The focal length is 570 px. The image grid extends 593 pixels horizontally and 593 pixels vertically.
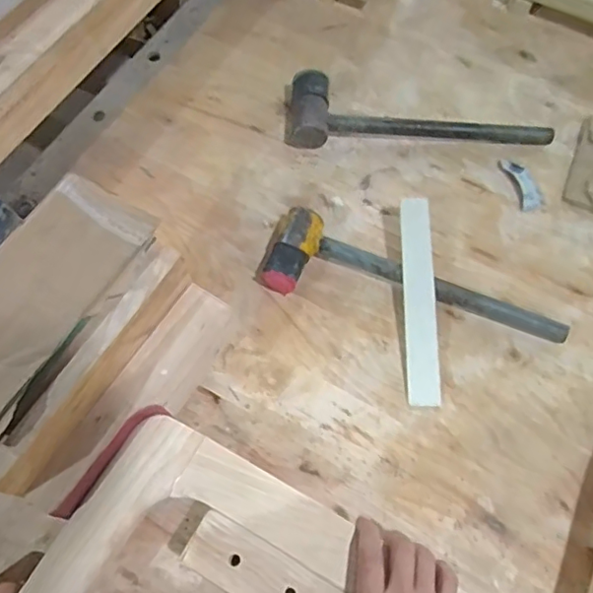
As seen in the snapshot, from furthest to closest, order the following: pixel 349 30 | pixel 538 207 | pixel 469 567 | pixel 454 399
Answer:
pixel 349 30 → pixel 538 207 → pixel 454 399 → pixel 469 567

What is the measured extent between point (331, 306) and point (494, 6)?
53.3 cm

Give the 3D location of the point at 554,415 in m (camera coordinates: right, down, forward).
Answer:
(0.262, 0.121, 0.580)

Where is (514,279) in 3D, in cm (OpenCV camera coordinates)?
(24.9, -2.0, 65.1)

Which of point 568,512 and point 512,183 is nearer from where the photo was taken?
point 568,512

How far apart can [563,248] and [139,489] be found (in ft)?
1.727

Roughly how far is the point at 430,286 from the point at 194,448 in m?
0.296

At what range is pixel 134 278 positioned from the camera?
1.682 feet

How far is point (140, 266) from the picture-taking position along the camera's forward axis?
51.7 cm

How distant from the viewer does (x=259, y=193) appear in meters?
0.704

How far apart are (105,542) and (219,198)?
0.401 metres

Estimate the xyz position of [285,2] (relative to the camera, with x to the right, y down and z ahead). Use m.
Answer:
(-0.017, -0.439, 0.851)

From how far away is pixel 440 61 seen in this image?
0.788 metres

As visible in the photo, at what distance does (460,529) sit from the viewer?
1.770 feet

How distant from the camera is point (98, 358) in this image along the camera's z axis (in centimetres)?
48.7

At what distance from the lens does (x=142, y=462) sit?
1.690ft

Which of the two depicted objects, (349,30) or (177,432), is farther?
(349,30)

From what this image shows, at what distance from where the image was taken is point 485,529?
539 millimetres

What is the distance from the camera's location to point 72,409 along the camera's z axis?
0.486 m

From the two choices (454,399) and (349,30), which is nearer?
(454,399)

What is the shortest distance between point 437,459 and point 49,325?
387 mm

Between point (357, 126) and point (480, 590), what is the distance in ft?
1.734

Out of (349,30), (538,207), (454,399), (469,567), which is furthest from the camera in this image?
(349,30)
